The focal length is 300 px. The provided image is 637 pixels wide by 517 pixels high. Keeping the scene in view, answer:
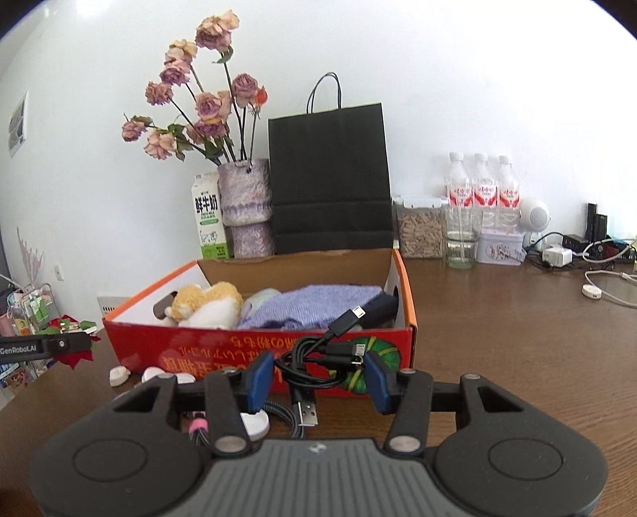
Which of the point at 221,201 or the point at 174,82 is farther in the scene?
the point at 221,201

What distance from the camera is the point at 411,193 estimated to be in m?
0.648

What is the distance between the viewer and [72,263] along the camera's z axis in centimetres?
105.8

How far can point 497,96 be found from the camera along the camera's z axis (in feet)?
1.635

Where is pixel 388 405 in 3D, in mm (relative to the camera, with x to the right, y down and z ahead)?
(22, 39, 89)

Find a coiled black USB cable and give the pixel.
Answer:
(319, 360)

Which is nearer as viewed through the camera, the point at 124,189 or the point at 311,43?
the point at 311,43

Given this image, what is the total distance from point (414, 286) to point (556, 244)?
0.466 metres

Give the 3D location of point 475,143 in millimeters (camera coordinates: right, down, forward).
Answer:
(364, -335, 561)

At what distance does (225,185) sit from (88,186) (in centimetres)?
77.6

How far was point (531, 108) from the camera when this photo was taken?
0.481 meters

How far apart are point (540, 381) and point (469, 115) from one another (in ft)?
1.987

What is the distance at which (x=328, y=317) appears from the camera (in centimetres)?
25.3

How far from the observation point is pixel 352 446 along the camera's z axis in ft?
0.181

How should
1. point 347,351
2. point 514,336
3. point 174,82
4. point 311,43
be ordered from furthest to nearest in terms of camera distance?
point 311,43
point 174,82
point 514,336
point 347,351

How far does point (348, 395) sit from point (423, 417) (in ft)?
0.614

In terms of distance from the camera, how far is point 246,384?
0.095 m

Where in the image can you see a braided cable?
(287,418)

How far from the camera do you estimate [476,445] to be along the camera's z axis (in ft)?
0.166
